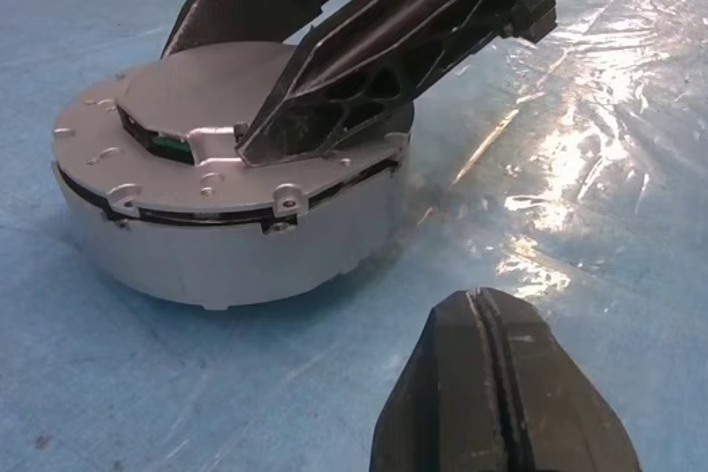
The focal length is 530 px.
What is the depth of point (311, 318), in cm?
14.4
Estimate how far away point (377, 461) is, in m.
0.065
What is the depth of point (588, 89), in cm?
29.7
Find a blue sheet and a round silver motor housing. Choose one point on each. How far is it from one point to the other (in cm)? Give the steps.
Blue sheet: at (168, 441), depth ~ 11.3 cm
Round silver motor housing: at (195, 227), depth ~ 10.8 cm
Difference in the image plane ~ 4.6 cm
Depth difference = 11.3 - 10.8 = 0.5 cm
Straight-line distance = sqrt(difference in the image plane**2 + depth difference**2) = sqrt(4.6**2 + 0.5**2) = 4.6 cm
